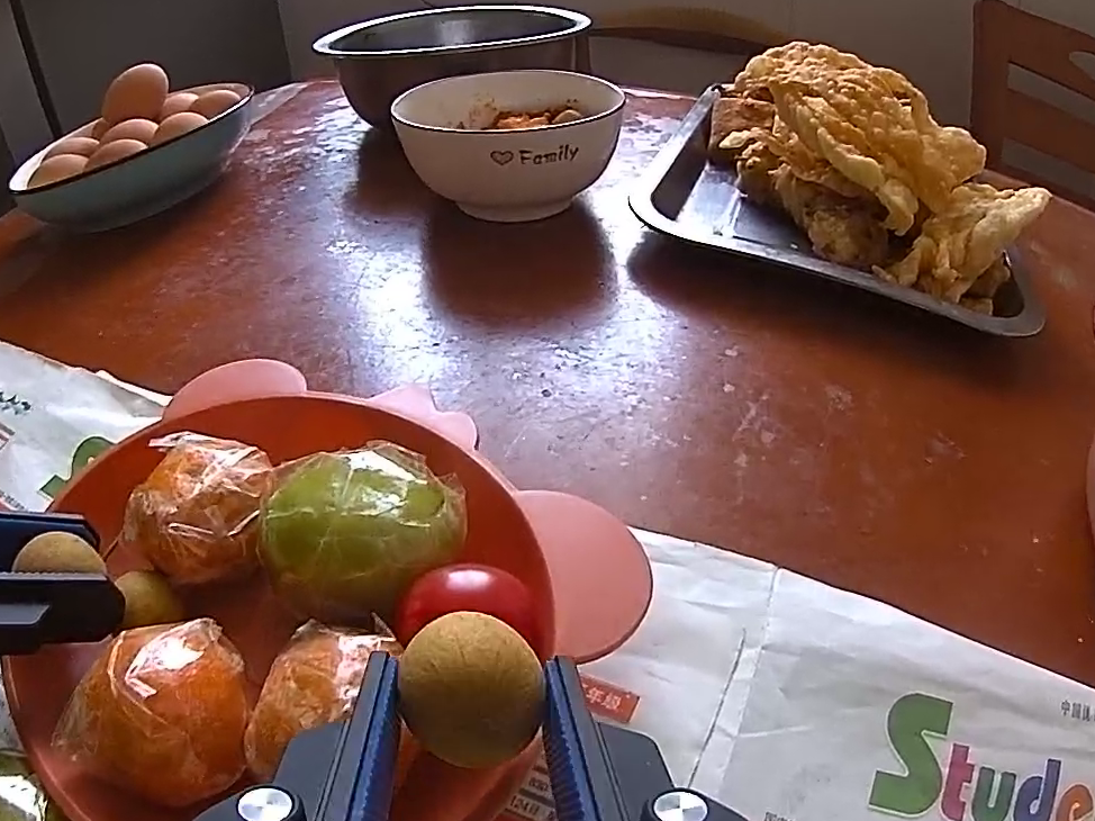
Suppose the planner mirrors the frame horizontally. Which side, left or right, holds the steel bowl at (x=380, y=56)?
Right.
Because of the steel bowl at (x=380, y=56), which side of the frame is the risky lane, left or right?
Left.
